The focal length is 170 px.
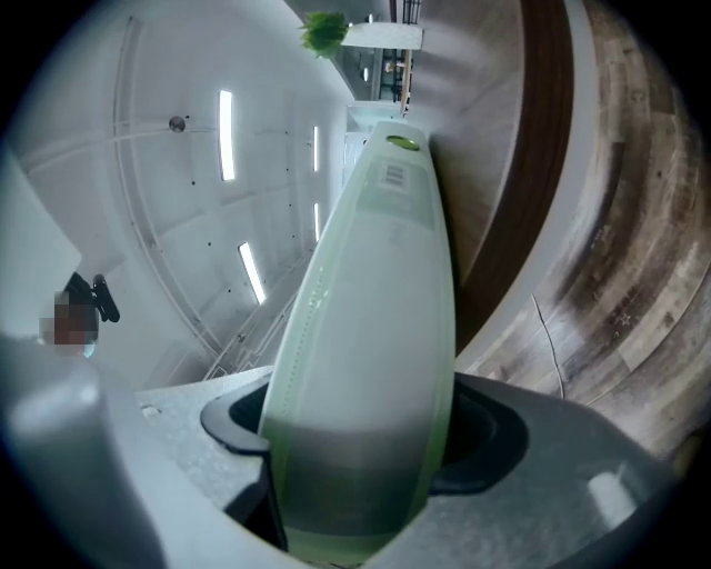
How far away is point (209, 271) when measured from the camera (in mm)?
2523

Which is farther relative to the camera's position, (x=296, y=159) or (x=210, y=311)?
(x=296, y=159)

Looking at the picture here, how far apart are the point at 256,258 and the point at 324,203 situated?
10.513 ft

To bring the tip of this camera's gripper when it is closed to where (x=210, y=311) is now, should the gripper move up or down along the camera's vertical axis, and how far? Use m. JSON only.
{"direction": "down", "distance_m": 0.448}

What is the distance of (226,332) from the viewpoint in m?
3.080

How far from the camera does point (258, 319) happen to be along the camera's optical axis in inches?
155.14

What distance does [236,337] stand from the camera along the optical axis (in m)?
2.550

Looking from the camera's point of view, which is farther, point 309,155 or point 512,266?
point 309,155

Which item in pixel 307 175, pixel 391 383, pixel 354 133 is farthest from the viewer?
pixel 307 175

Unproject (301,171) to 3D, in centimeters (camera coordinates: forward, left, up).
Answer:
(477.9, 180.2, 376.3)

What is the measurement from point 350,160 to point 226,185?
3.783 m

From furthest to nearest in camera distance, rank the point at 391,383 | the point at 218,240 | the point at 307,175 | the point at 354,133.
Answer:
the point at 307,175, the point at 354,133, the point at 218,240, the point at 391,383

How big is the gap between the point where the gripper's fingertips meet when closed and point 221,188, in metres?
3.806

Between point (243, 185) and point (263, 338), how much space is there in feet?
10.784

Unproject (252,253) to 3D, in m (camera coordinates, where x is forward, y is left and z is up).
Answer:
(3.670, 2.512, 0.773)

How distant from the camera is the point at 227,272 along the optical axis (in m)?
2.973

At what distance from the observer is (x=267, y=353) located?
11.429ft

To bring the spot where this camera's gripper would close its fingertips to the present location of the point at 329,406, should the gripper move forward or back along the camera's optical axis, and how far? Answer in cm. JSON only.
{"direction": "back", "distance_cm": 5.1}

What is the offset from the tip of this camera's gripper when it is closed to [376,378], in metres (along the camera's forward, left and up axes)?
(-0.046, -0.015, 0.017)

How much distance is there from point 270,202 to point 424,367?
16.265ft

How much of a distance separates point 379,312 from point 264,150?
488.2 cm

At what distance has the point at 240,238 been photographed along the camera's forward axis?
124.95 inches

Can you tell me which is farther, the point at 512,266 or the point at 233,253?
the point at 233,253

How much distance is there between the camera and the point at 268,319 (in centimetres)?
398.9

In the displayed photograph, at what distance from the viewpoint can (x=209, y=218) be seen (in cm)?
228.5

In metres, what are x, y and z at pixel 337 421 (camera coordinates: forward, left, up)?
(0.053, 0.007, -0.051)

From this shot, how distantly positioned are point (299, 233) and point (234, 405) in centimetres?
645.1
